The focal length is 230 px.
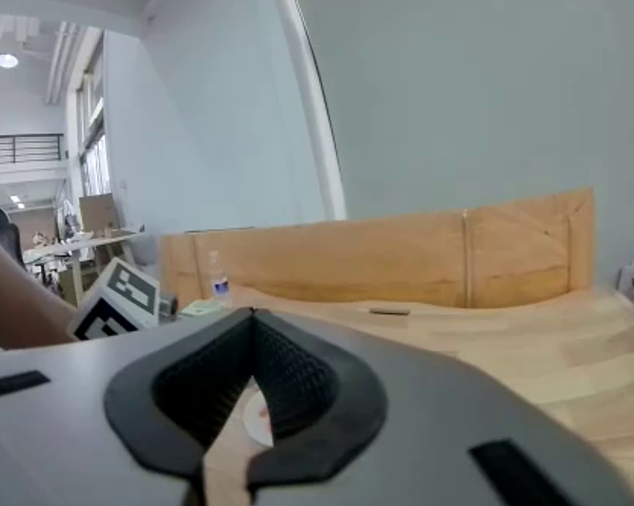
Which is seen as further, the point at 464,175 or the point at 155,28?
the point at 155,28

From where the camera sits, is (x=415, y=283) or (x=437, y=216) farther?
(x=415, y=283)

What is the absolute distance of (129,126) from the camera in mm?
1366

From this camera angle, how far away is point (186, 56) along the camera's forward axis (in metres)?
0.911

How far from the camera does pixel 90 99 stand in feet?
8.296

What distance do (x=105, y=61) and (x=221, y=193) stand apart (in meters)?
2.810

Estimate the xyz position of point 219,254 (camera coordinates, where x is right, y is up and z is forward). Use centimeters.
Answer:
(-47.9, -2.0, 108.6)

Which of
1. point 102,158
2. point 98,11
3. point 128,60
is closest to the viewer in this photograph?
point 98,11

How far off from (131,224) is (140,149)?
2.457 ft

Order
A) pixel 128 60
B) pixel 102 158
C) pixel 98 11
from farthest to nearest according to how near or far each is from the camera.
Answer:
pixel 102 158 > pixel 128 60 > pixel 98 11

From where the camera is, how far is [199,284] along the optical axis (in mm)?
1233

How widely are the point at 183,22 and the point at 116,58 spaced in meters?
1.461

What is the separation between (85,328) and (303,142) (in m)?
0.824

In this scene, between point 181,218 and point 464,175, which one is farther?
point 181,218

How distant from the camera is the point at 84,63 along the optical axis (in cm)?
214.6

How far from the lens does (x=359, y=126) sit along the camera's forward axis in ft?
2.813

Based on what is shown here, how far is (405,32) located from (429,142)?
0.453 metres

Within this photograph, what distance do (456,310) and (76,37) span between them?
6.346m

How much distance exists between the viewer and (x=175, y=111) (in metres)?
1.074

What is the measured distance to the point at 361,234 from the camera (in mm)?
772

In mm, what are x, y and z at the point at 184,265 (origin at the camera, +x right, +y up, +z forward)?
(-783, -101, 1250)

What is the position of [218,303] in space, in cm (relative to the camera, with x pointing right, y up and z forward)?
(-34.4, -19.1, 78.4)

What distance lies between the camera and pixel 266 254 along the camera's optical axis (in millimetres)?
958
